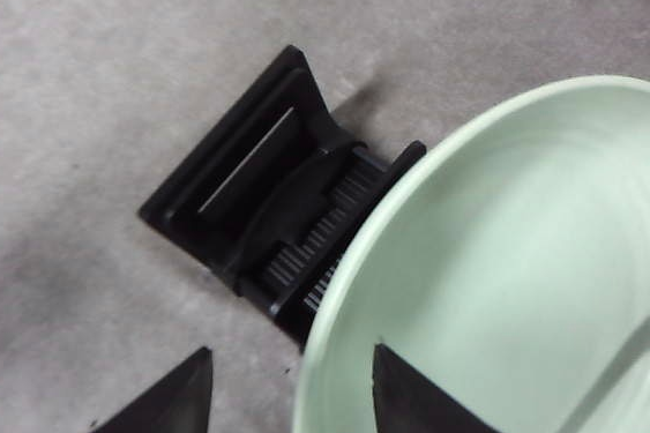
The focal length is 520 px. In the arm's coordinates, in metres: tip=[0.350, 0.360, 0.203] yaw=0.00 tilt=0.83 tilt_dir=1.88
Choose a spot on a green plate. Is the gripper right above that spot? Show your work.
Green plate: pixel (490, 252)
Going straight down, the gripper lands at: (307, 371)
Error right in the image: about 0.053 m
Error up in the image: about 0.048 m
Image right, in the arm's axes = (cos(yaw), sin(yaw)) = (cos(0.00), sin(0.00)) = (1.000, 0.000)
Image up, in the arm's axes = (-sin(yaw), cos(yaw)) = (0.000, 1.000)
Move = error right * image right + error up * image up = 0.053 * (1.000, 0.000) + 0.048 * (0.000, 1.000) = (0.053, 0.048) m
Target = tip + move = (0.350, 0.360) + (0.053, 0.048) = (0.403, 0.408) m
Distance to move = sqrt(0.053^2 + 0.048^2) = 0.072 m
Lined up (within 0.02 m)? 0.072 >= 0.02, so no
